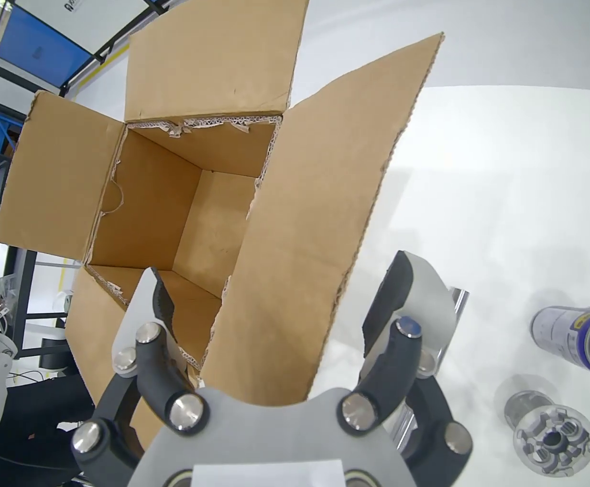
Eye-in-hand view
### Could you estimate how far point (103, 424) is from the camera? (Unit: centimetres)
6.0 centimetres

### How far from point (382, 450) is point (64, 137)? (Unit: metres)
0.476 metres

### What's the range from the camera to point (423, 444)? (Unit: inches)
2.6 inches

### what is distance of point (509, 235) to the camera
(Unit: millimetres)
237 millimetres

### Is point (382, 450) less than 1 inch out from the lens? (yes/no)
no

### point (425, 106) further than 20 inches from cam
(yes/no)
no

